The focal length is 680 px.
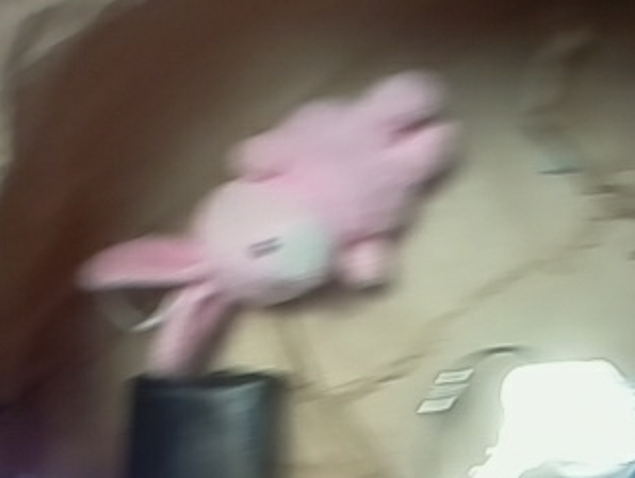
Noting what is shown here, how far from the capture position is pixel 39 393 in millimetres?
211

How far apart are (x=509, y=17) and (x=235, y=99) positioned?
3.42 inches

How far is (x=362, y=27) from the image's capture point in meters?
0.210

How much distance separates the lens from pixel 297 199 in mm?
177

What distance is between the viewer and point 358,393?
0.194 metres

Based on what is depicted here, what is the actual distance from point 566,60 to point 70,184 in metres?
0.148

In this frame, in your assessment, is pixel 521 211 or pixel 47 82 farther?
pixel 521 211

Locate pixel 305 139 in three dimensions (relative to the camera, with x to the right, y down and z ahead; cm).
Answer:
(-0.3, -2.7, 18.2)

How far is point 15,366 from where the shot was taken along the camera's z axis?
0.686 feet

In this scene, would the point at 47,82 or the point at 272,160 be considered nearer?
the point at 47,82

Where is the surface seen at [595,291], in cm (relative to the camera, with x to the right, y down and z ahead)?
(7.8, 1.4, 18.9)

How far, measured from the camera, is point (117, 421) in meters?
0.204

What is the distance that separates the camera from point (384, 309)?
198 millimetres

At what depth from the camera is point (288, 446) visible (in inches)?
7.61

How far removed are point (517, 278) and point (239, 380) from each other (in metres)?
0.084

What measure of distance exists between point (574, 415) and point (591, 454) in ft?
0.037

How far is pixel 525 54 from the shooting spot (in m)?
0.205

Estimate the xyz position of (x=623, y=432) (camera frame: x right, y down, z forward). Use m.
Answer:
(0.083, 0.052, 0.178)

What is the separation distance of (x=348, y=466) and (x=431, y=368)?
0.121 ft

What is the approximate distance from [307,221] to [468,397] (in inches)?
2.69
